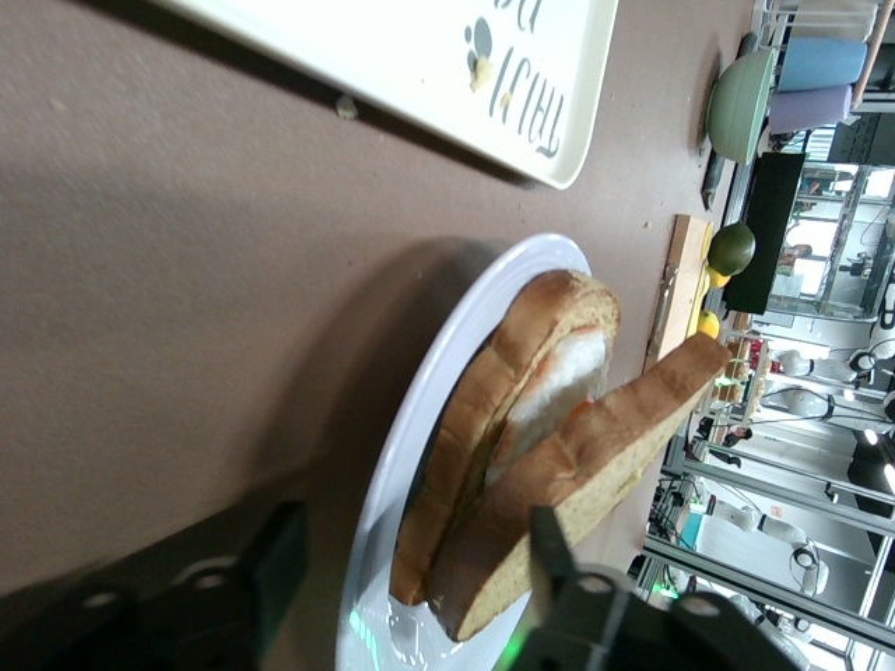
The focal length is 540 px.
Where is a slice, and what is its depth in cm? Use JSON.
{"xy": [582, 469], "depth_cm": 17.6}
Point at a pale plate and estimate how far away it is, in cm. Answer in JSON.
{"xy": [386, 635], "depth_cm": 17.6}
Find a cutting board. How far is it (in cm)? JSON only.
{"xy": [678, 306], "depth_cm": 74.5}
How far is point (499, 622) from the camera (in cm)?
27.3
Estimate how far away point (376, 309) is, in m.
0.180
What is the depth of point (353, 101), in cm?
14.9
